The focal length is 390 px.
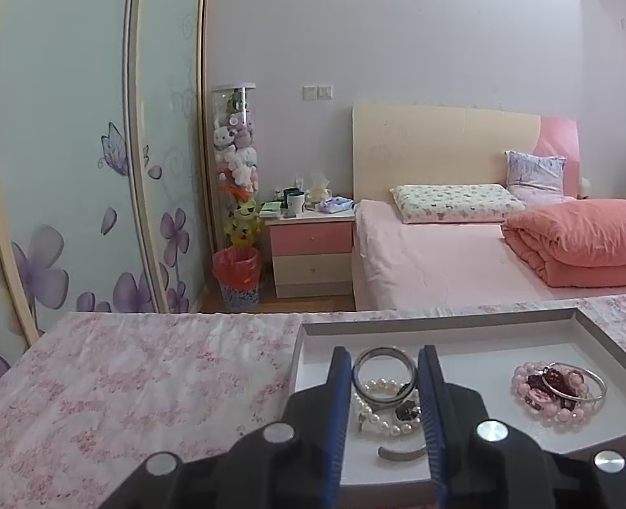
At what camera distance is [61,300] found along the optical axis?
0.97m

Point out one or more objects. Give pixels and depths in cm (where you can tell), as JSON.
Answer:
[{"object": "wardrobe", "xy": [70, 104], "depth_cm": 98.6}, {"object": "floral-covered table", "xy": [134, 390], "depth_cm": 36.2}, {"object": "folded quilt", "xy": [596, 244], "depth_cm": 104.1}, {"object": "white pearl bracelet", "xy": [381, 409]}, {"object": "thin silver bangle", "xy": [593, 380]}, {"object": "shallow grey-white tray", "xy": [608, 421], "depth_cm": 24.8}]

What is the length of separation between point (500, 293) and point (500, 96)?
155.0 centimetres

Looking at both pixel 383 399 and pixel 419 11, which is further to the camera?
pixel 419 11

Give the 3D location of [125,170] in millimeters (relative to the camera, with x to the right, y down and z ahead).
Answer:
(-749, -326, 1387)

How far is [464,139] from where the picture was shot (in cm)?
210.5

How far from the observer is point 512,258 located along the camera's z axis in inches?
54.60

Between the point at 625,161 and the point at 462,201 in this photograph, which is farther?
the point at 625,161

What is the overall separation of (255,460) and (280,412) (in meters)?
0.28

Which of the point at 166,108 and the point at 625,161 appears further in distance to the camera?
the point at 625,161

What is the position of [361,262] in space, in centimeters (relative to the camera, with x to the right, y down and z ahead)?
(21.2, 3.6, 169.8)

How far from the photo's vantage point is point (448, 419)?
81 mm

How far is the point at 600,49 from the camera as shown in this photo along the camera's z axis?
187.0 centimetres

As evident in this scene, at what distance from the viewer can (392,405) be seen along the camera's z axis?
313 mm

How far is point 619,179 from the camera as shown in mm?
2169

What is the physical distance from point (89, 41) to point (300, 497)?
4.727ft

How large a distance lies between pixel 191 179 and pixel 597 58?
9.027 ft

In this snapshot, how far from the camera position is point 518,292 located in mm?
1140
